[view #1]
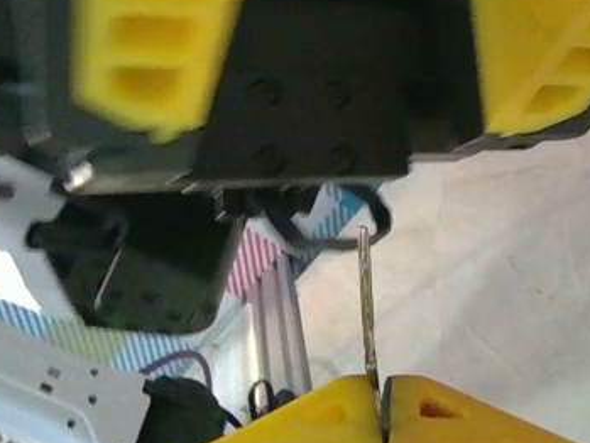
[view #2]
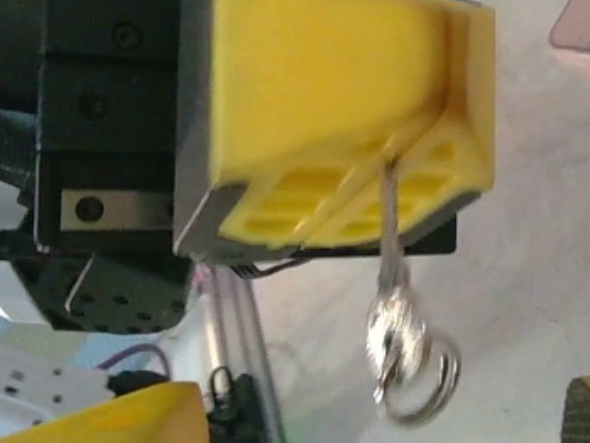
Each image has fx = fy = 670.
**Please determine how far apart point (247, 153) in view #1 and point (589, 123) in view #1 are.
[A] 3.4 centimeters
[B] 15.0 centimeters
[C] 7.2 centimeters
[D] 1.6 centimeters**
C

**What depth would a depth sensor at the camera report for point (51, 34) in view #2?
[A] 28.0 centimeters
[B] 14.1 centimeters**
B

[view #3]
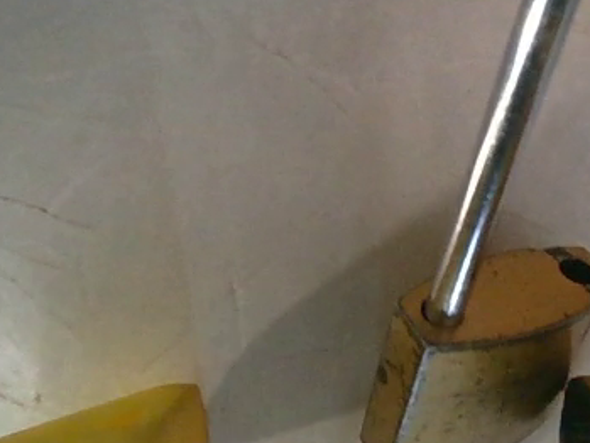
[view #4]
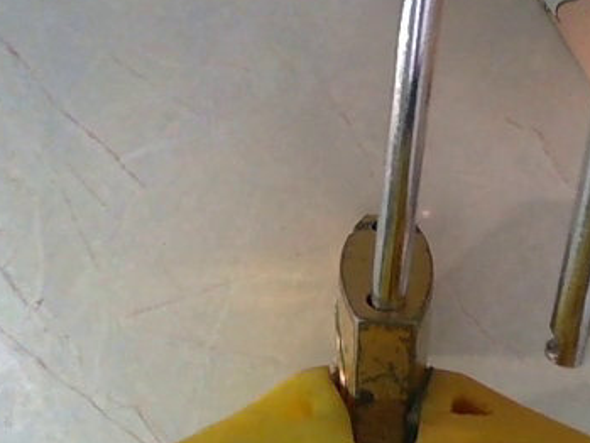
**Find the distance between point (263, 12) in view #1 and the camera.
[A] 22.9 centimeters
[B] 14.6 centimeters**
B

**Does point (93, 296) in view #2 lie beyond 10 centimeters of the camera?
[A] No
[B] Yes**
B

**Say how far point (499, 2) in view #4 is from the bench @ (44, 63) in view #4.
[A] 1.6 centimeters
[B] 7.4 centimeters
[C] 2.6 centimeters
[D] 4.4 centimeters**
B

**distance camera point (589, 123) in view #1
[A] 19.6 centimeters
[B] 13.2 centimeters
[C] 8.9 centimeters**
B

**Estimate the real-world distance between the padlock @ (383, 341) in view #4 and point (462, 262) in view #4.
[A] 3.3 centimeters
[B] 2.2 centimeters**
A

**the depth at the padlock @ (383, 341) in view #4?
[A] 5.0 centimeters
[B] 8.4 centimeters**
B

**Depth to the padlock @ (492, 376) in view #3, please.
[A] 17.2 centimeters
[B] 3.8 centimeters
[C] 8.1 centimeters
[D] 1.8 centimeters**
C

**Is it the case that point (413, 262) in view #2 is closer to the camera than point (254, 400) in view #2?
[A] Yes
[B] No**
A

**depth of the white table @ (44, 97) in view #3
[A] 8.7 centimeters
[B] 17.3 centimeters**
A

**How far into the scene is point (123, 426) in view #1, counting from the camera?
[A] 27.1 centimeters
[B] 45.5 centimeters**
B

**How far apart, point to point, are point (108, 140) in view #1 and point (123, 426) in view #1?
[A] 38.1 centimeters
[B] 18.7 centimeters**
A

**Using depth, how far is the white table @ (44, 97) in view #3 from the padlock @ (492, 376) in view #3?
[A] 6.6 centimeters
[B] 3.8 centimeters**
A

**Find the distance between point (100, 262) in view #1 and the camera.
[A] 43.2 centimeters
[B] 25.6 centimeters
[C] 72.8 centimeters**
B

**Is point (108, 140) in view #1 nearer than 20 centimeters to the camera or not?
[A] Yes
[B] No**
A

